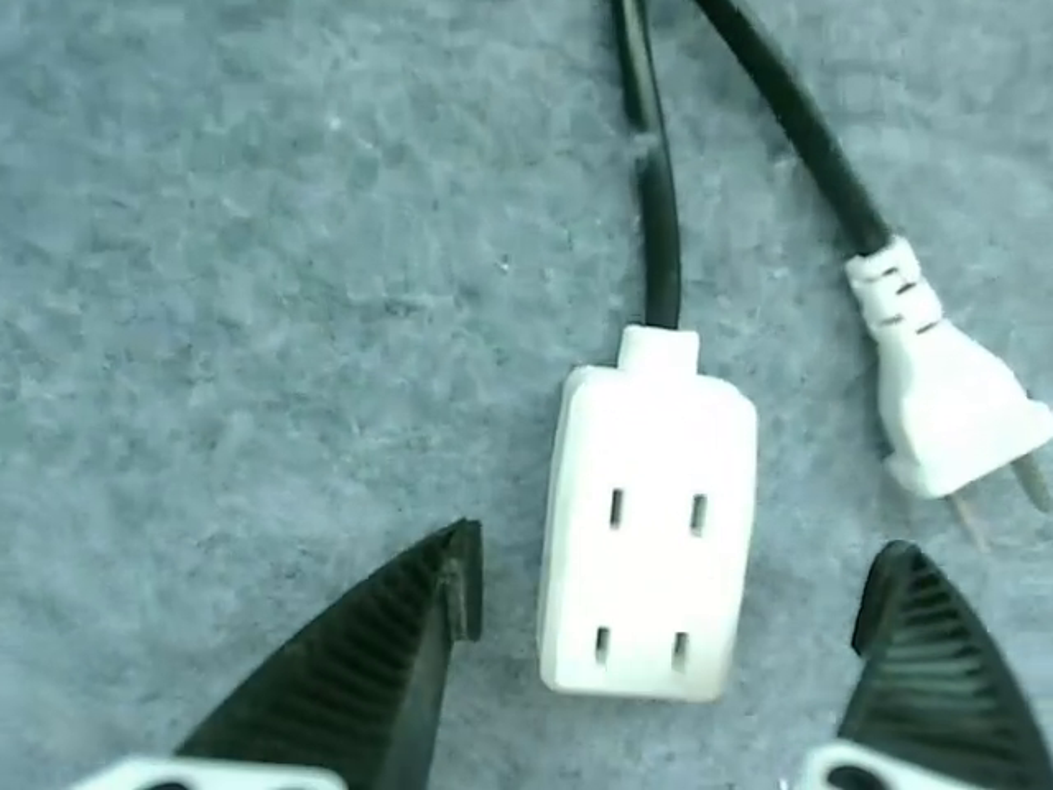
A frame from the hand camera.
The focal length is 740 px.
[request] Looking from the camera, on which side of the plug at pixel <951, 404> would you find the outlet socket at pixel <649, 527>, right or left?
[reply] Left.
[request] Suppose the outlet socket at pixel <649, 527> is dragged straight away from the plug at pixel <951, 404>. Which way does it move in the camera's view, right or left?
[reply] Left.
